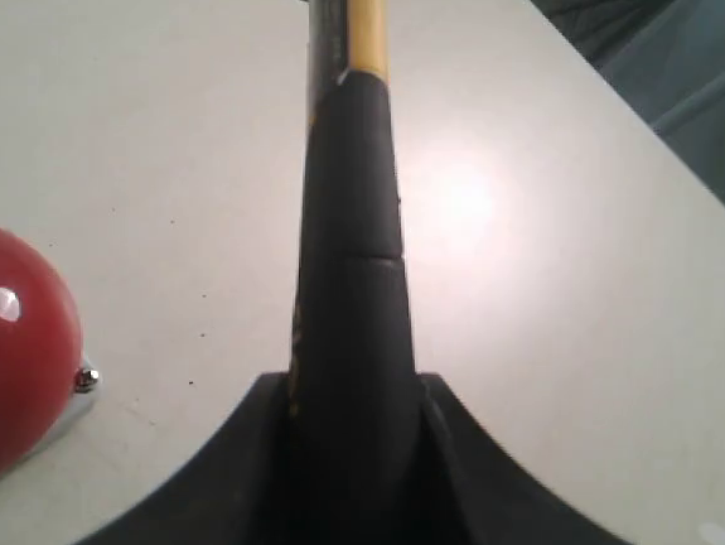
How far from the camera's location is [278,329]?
1.048 ft

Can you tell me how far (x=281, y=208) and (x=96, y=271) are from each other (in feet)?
0.37

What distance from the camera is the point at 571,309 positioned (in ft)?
1.51

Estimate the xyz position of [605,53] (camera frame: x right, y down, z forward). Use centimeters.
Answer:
(71.3, -64.3, 183.1)

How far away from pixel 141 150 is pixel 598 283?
13.88 inches

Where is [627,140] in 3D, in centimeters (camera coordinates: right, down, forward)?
(27.3, -13.7, 64.8)

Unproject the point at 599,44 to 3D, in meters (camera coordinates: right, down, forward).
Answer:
(0.723, -0.696, 1.904)

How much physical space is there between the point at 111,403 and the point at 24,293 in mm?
84

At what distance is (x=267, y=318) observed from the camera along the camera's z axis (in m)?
0.32

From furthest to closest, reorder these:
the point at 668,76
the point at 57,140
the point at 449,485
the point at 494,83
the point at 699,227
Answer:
the point at 668,76
the point at 699,227
the point at 494,83
the point at 57,140
the point at 449,485

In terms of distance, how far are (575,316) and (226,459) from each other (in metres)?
0.41

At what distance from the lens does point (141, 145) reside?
0.33 metres

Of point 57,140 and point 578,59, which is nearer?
point 57,140

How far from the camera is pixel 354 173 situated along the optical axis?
0.11 meters

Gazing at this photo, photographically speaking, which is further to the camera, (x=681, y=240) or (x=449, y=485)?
(x=681, y=240)

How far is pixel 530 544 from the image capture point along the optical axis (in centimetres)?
6.6

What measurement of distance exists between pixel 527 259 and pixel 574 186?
126mm

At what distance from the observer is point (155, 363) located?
0.913 ft

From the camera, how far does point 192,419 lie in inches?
10.87

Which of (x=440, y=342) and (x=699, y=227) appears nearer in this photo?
(x=440, y=342)

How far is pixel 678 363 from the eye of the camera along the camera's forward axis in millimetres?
498

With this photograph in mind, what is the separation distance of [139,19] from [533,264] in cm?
31.2

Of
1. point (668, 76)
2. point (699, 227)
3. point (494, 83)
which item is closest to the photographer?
point (494, 83)
